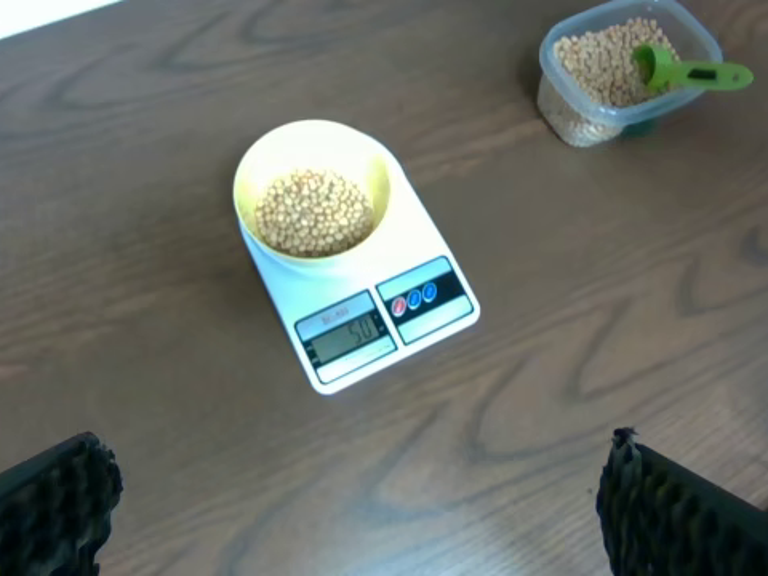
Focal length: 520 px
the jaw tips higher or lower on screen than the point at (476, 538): higher
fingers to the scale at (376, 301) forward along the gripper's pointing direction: 30.6 centimeters
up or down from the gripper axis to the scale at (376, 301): down
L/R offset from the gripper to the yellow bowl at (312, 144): left by 4.1 centimeters
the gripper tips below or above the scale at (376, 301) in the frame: below
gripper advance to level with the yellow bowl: 35.3 centimeters
